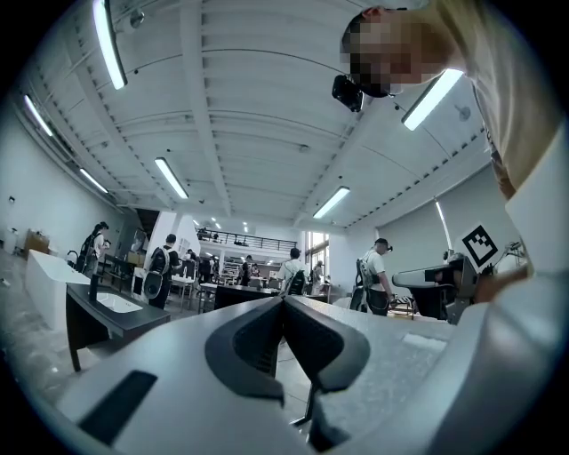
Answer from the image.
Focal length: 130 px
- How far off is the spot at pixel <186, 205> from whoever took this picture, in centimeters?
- ~354.3 centimeters
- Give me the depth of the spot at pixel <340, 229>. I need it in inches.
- ~171.4 inches
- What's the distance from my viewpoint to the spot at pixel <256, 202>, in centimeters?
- ~336.8 centimeters
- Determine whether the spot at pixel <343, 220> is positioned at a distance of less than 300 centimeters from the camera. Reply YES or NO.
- NO
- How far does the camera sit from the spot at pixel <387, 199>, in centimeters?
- ~272.3 centimeters
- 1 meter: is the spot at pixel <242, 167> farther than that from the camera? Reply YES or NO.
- YES
